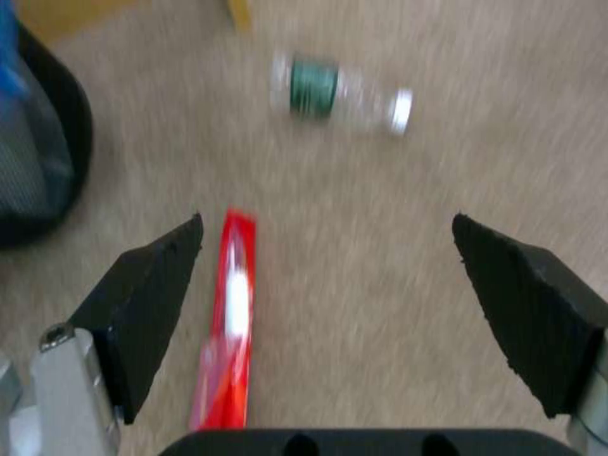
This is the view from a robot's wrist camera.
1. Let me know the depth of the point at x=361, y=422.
~26.3 cm
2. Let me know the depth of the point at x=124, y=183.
~40.3 cm
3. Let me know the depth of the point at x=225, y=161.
~38.8 cm
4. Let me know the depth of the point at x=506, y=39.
~38.2 cm
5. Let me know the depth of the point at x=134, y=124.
~43.1 cm
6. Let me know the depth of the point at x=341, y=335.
~28.9 cm
